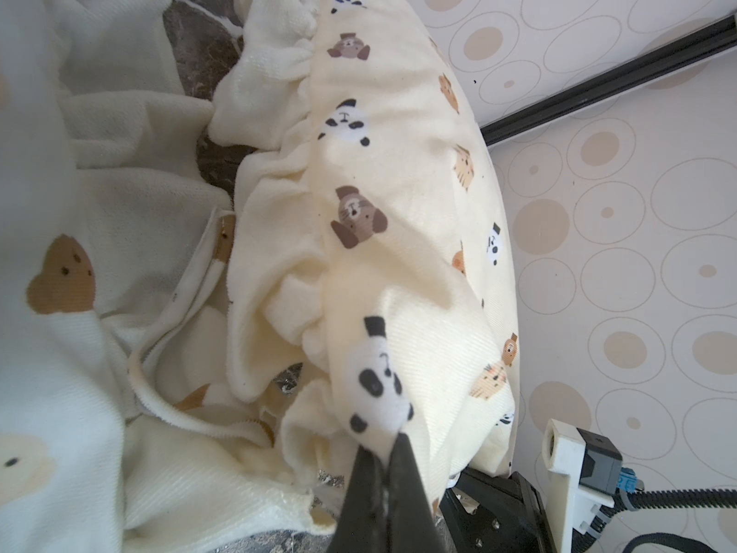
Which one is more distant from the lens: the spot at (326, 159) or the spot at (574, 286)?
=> The spot at (574, 286)
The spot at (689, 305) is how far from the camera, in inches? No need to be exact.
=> Approx. 18 inches
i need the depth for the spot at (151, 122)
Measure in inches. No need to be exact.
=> Approx. 8 inches
